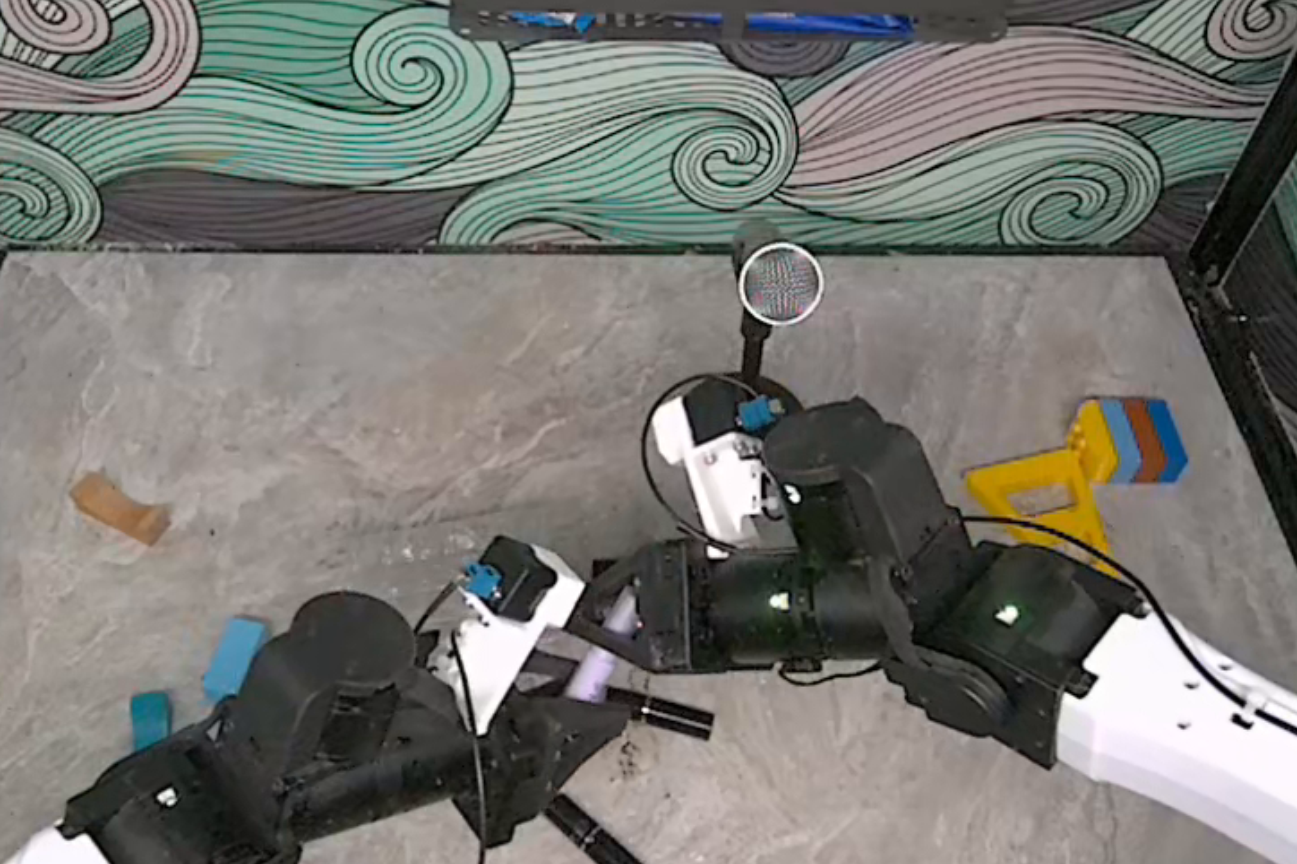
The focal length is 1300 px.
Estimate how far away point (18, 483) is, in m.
1.068
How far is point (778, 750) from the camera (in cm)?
92.3
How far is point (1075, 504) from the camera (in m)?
1.053
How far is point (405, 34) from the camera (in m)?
1.109
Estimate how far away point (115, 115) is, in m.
1.156
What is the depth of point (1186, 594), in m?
1.007
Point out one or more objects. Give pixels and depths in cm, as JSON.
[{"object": "tan wooden arch block", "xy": [94, 493], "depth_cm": 105.3}, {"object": "multicolour stacked toy blocks", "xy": [1145, 441], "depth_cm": 105.9}]
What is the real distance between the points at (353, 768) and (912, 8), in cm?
63.9
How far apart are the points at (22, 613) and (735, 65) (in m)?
0.737
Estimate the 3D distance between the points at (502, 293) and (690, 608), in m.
0.614
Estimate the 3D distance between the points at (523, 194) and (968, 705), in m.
0.767
